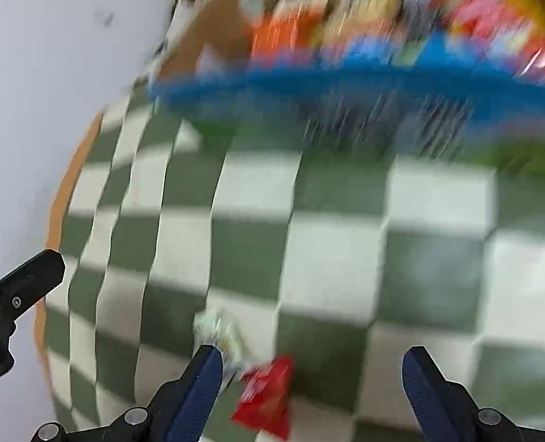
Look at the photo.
Relative to the camera, the point at (318, 383) sits at a depth of 8.6in.
Relative to the camera, the point at (290, 311) sits at a depth of 9.6in.
Relative to the camera, the point at (303, 158) sits at a depth of 10.6in.
